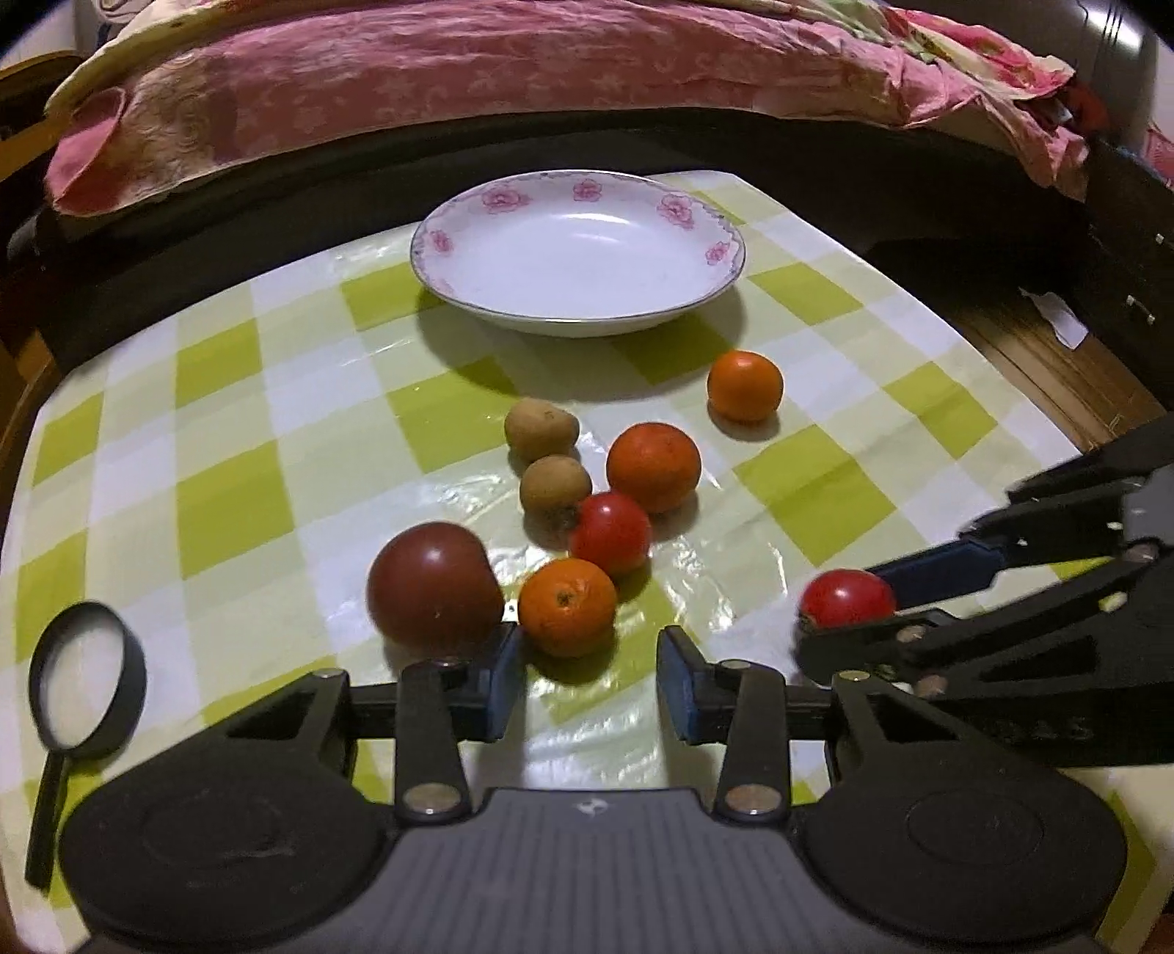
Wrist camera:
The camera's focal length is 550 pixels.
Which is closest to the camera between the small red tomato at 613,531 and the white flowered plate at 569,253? The small red tomato.
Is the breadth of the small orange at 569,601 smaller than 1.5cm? No.
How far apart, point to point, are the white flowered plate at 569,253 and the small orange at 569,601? 23.4cm.
